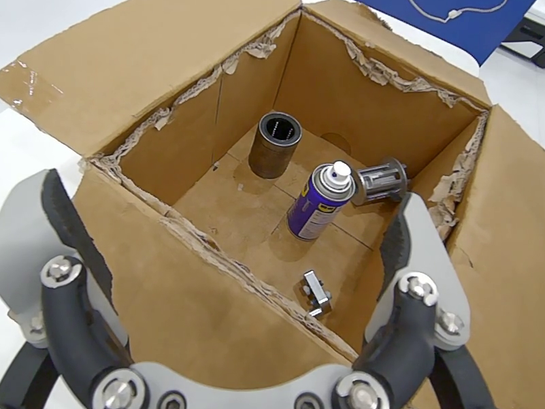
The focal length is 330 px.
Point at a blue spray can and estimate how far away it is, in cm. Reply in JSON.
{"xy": [318, 203], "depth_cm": 31.6}
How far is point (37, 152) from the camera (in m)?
0.394
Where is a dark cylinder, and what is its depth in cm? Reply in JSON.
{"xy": [275, 143], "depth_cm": 35.8}
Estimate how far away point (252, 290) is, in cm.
18.2
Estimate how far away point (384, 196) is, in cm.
39.8
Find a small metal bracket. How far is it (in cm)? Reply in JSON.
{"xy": [318, 292], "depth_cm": 32.4}
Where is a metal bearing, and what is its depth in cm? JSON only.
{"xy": [378, 180], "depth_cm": 38.8}
